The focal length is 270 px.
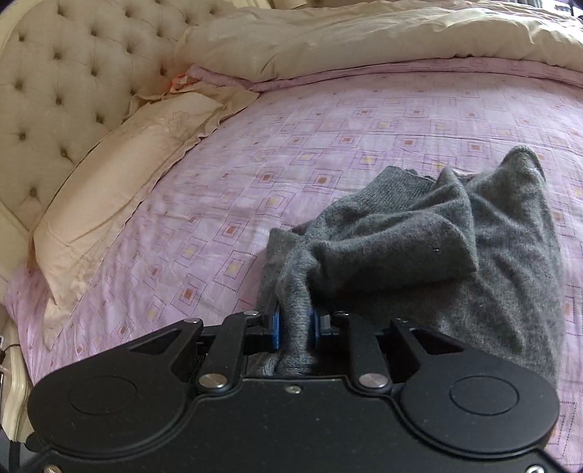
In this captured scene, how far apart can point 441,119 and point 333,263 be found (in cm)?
28.4

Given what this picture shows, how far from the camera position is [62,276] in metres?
0.374

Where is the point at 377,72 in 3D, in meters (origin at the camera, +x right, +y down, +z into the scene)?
(0.167, -0.333, 0.456)

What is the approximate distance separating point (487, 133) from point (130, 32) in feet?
3.546

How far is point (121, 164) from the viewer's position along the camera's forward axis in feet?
1.554

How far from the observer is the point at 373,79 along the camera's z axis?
44.4 centimetres

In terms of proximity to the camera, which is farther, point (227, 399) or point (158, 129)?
point (158, 129)

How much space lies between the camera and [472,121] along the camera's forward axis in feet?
0.867

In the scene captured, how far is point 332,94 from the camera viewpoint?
452 mm

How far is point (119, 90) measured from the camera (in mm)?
668

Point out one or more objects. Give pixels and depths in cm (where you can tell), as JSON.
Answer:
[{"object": "cream pillow", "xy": [120, 175], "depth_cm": 46.9}, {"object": "garment", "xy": [455, 255], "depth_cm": 11.1}, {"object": "tufted headboard", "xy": [62, 80]}]

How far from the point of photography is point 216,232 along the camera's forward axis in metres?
0.300

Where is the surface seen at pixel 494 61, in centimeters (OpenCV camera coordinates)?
(37.5, -33.1, 32.1)

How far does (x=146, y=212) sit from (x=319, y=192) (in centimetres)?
32.4

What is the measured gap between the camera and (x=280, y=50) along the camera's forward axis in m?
0.540

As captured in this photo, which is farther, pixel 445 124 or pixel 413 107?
pixel 413 107

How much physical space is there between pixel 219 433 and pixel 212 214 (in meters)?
0.306

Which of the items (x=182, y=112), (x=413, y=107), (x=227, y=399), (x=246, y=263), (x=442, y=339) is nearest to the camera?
(x=227, y=399)
